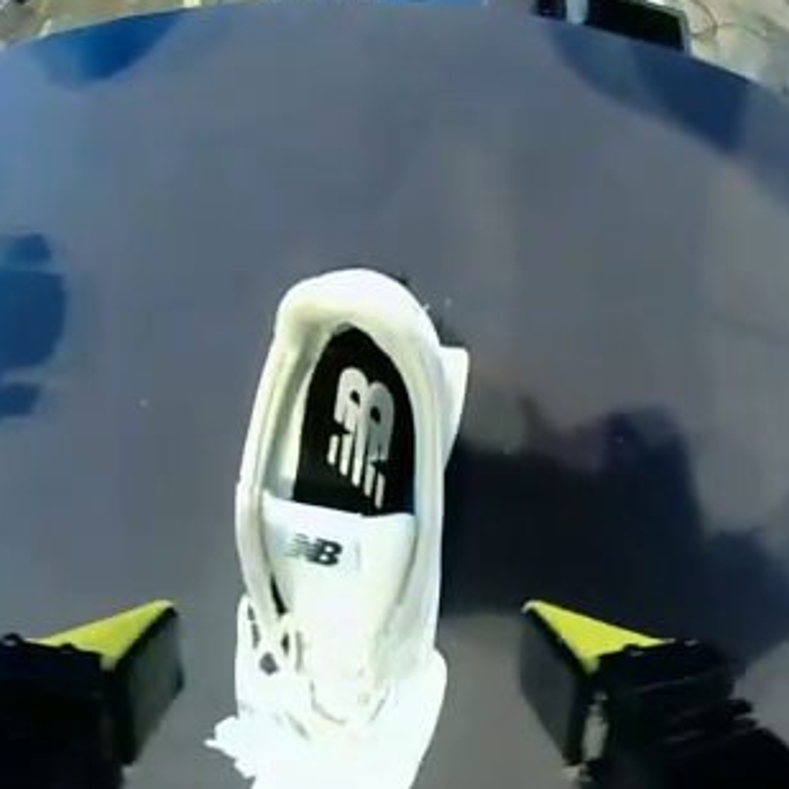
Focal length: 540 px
Q1. how wide would u say the white tongue at (x=338, y=560) is
1: 1.5cm 2: 5.0cm 3: 2.3cm 4: 3.4cm
A1. 2: 5.0cm

Q2. How far does the white tongue at (x=338, y=560) sit from the black insole at (x=353, y=468)?
1: 7.0cm 2: 3.3cm
A2. 1: 7.0cm

Q3. The white tongue at (x=338, y=560) — depth?
1: 18.3cm 2: 9.3cm
A3. 1: 18.3cm

